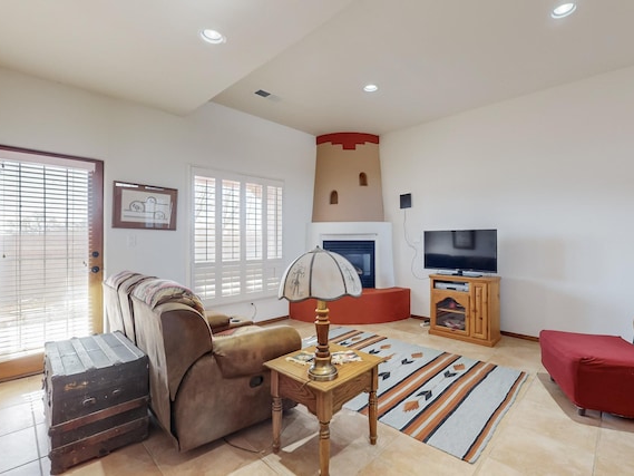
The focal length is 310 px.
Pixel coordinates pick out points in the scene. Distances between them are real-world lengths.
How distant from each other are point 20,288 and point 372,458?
3.16 meters

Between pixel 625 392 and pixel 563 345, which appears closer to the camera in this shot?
pixel 625 392

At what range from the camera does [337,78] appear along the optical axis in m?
3.27

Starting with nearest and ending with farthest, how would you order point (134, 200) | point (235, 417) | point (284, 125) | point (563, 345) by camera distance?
point (235, 417), point (563, 345), point (134, 200), point (284, 125)

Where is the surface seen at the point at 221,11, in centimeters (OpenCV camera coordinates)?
(-60, -141, 193)

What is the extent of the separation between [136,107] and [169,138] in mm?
421

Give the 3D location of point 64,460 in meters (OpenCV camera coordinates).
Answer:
(-1.33, 1.17, 1.64)

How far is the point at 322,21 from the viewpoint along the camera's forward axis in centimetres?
204

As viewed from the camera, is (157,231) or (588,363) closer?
(588,363)

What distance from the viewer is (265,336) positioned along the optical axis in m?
1.94

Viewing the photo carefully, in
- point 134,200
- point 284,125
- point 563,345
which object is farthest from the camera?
point 284,125

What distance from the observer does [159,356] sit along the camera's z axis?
1.71 meters

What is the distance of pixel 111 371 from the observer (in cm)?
178

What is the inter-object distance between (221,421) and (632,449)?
238cm

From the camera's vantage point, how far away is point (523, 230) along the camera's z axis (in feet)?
12.2

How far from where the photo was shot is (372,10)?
7.53 feet

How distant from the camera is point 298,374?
1586 mm

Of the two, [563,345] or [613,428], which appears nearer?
[613,428]

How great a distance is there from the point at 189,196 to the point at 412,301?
3473 mm

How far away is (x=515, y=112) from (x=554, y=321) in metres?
2.54

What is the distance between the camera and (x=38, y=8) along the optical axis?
1931 millimetres

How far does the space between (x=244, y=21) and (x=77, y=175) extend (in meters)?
2.20

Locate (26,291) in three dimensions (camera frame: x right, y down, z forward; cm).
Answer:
(-255, 47, 274)
